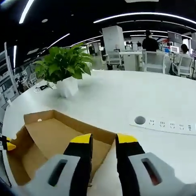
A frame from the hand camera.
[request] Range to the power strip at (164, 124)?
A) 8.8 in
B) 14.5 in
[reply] A
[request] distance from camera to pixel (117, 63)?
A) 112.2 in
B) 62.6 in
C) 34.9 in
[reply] A
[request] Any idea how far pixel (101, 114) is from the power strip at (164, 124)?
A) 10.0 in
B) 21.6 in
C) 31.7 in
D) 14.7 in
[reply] A
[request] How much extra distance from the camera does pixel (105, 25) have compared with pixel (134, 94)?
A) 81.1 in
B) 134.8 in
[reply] B
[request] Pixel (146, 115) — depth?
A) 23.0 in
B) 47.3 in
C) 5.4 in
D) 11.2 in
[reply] D
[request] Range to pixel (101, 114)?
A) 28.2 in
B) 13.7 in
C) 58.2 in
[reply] B
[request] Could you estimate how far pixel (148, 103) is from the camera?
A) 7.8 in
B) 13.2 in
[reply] B
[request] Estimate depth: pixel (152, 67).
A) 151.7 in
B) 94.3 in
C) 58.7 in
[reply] C
